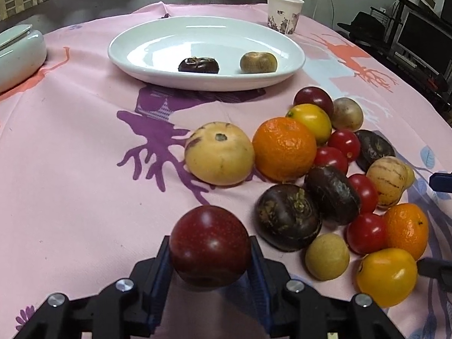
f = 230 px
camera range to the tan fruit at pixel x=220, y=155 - 14.0 cm.
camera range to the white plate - 28.6 cm.
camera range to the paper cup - 31.7 cm.
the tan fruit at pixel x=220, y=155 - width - 4.4 cm.
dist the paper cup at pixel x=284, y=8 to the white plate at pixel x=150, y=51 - 25.2 cm.
